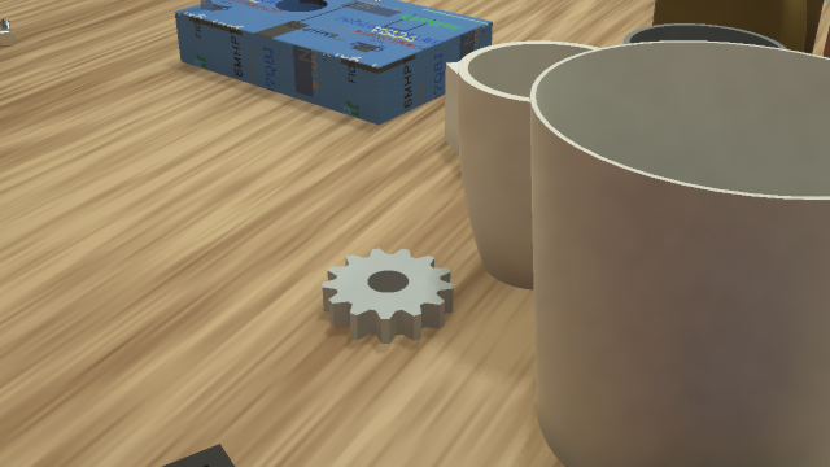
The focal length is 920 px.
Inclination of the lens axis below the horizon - 30 deg
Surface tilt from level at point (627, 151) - 85 deg
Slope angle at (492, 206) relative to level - 82 deg
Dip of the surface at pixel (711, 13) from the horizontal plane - 90 deg
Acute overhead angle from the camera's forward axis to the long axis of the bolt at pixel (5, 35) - 22 deg
